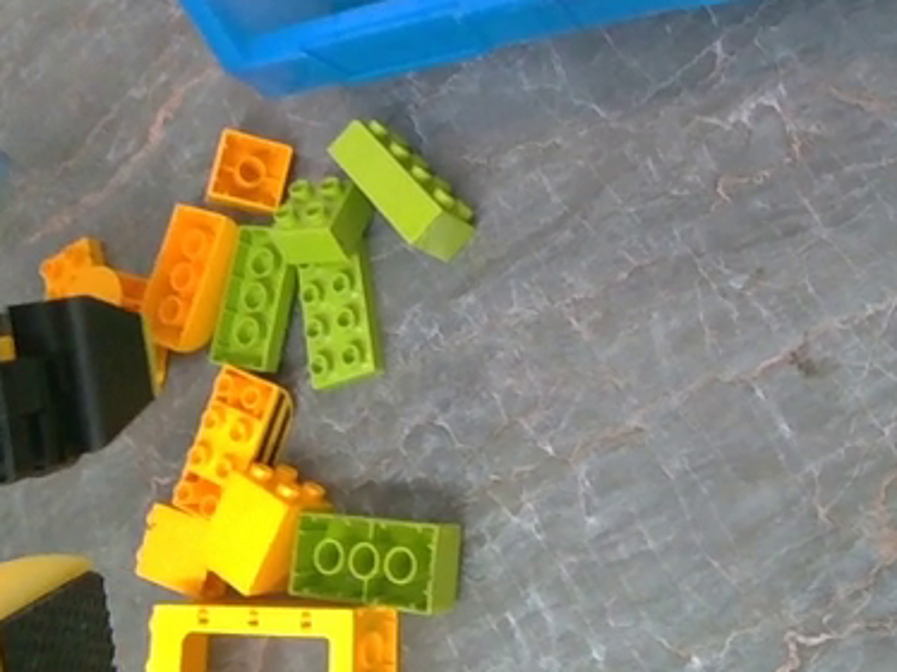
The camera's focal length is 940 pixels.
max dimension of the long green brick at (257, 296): 2.3 in
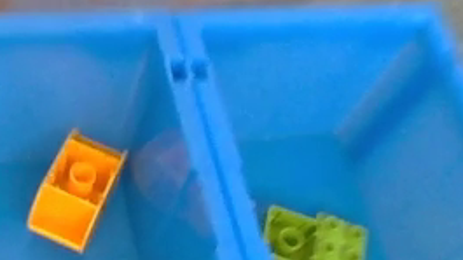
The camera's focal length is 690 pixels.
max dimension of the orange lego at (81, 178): 2.2 in
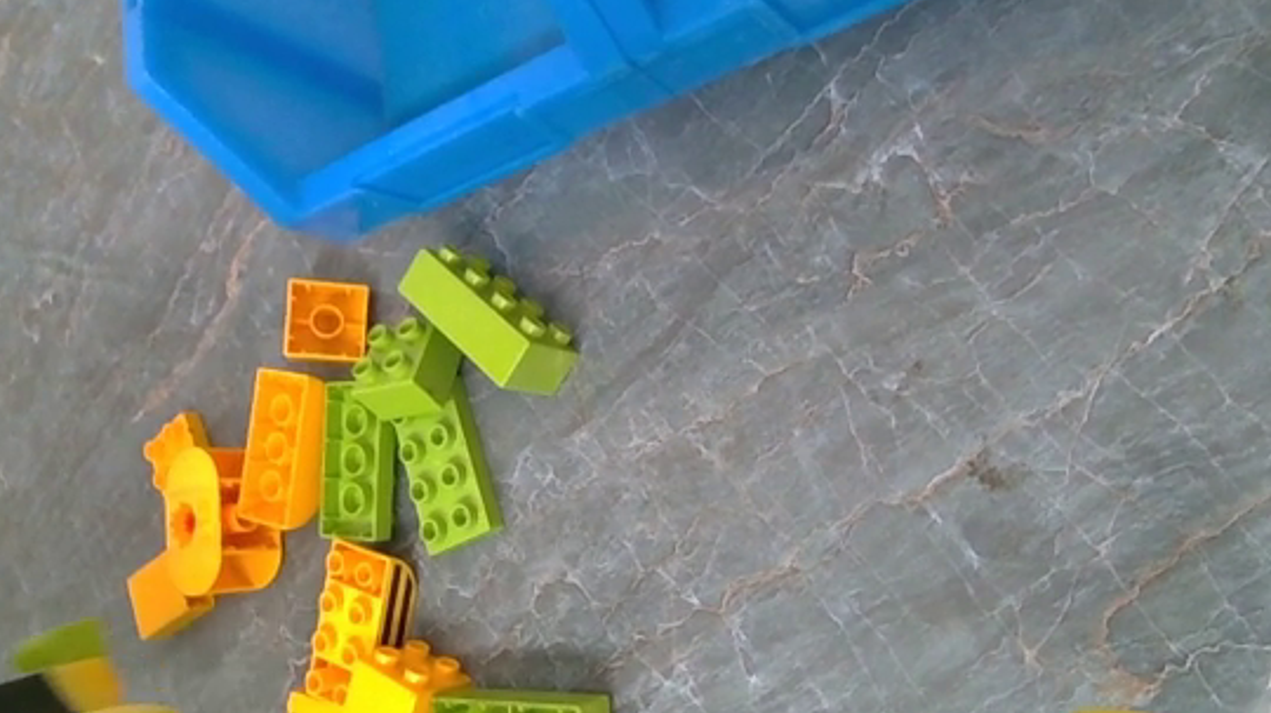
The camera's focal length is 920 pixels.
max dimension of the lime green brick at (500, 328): 2.7 in
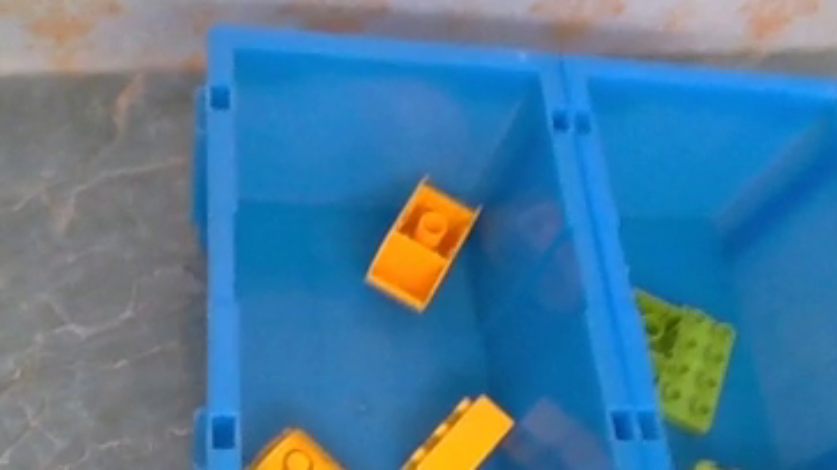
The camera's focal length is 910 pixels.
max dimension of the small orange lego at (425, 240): 2.2 in
